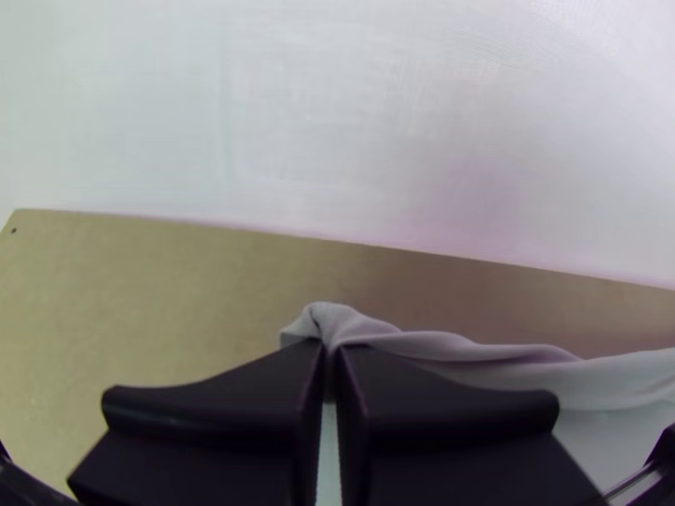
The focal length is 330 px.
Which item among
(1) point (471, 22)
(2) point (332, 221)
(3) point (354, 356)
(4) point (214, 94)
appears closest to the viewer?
(3) point (354, 356)

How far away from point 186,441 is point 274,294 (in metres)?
0.150

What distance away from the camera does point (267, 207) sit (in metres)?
0.214

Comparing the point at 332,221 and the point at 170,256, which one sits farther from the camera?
the point at 332,221

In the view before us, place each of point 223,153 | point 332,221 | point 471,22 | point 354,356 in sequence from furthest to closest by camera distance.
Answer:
point 332,221 > point 223,153 > point 471,22 > point 354,356

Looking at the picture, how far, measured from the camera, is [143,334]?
0.512ft

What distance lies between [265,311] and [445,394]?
14.3 centimetres

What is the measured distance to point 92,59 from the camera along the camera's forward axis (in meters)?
0.119

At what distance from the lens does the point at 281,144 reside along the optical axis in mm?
178

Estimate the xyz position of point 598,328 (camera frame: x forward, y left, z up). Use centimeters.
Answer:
(20.4, -22.3, -6.3)

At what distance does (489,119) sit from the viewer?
0.161 m

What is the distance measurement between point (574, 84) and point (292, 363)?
8.14 inches

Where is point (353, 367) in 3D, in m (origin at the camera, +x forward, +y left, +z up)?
(0.068, -0.004, -0.025)

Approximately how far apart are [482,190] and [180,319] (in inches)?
8.14

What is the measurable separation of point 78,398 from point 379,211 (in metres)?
0.224

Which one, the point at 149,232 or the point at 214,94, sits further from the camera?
the point at 149,232

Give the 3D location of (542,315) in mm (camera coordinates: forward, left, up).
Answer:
(205, -154, -46)

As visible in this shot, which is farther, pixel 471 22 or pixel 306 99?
pixel 306 99

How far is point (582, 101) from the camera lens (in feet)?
0.464

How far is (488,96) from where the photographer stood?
0.494 ft

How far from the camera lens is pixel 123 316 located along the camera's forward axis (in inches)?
6.28

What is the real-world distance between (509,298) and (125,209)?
0.295m

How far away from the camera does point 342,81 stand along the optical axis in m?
0.149
